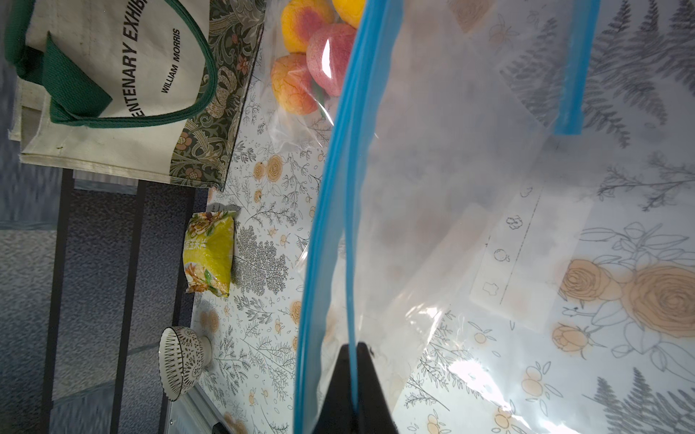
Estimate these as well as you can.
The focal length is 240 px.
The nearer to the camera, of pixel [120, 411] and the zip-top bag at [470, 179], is the zip-top bag at [470, 179].
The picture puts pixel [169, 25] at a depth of 30.8 centimeters.
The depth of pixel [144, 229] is 47.9 centimeters.
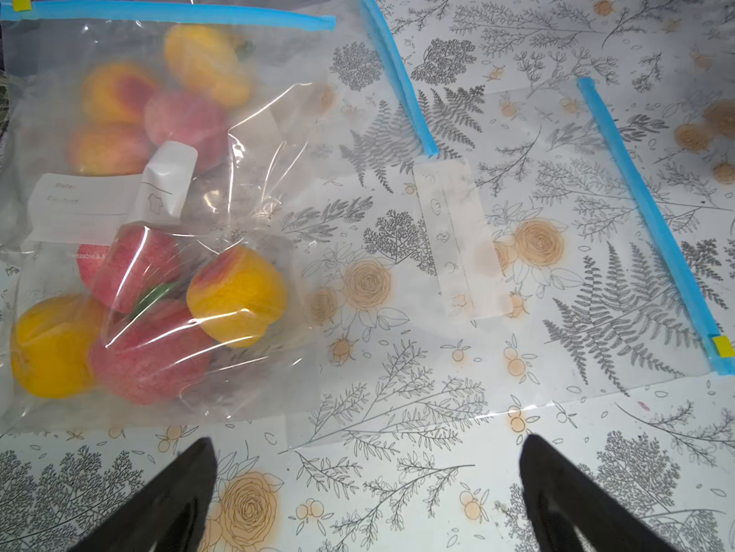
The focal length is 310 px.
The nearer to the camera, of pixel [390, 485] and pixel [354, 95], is pixel [390, 485].
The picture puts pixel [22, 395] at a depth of 24.7 centimeters.
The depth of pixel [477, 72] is 31.6 centimeters.
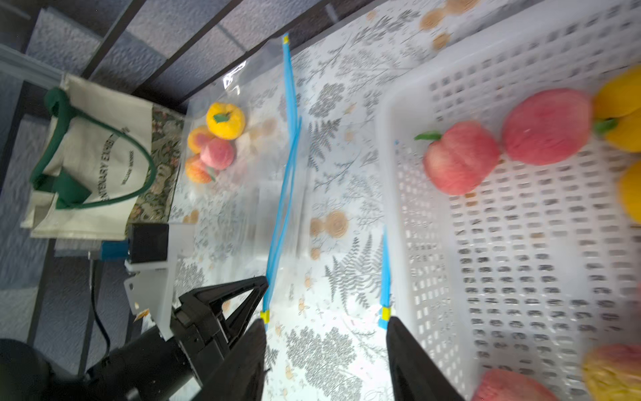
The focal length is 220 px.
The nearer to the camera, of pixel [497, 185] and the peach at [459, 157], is the peach at [459, 157].
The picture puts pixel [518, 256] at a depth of 23.0 centimeters.
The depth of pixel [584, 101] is 17.9 centimeters.
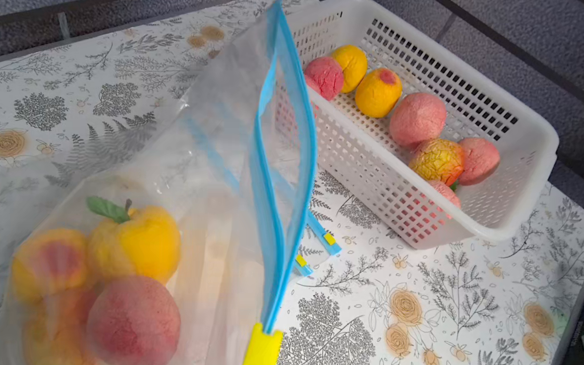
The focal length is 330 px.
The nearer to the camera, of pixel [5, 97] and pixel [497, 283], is pixel [5, 97].
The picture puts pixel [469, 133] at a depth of 54.9 centimeters.
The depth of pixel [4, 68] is 40.2 centimeters.
